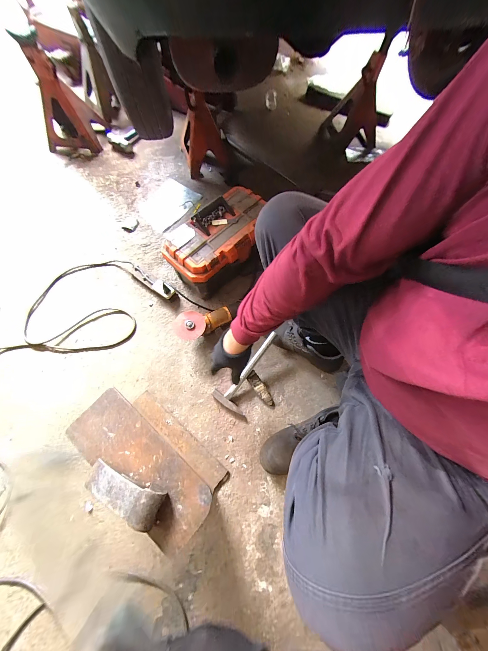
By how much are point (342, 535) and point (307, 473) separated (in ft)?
0.273

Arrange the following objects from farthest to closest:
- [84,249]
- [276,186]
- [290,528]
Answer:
[276,186]
[84,249]
[290,528]

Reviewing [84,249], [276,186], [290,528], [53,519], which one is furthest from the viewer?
[276,186]

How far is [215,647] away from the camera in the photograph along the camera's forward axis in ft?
0.710

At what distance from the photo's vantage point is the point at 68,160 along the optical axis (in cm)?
126.1

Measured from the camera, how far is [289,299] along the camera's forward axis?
371 millimetres

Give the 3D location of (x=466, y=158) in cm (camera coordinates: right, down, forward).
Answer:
(17.1, -12.8, 17.5)

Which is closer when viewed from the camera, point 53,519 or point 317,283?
point 317,283

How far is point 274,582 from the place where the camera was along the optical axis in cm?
59.1

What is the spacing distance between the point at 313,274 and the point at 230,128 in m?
1.418

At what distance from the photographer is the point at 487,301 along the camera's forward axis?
0.196 m

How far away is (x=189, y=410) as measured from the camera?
0.733 metres

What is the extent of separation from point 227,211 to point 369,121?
3.364 ft

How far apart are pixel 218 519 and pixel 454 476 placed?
23.52 inches

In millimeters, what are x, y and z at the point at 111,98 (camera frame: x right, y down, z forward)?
(-847, -1449, 1461)

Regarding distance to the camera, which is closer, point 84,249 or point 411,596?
point 411,596

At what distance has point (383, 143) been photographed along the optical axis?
1.264 meters

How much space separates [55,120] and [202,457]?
6.171ft

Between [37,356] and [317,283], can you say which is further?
[37,356]

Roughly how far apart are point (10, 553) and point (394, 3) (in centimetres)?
143.2

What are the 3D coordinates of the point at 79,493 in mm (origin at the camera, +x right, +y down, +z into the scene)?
(-466, 478, 650)

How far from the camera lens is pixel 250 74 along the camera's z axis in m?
0.445

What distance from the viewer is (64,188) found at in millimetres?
1248
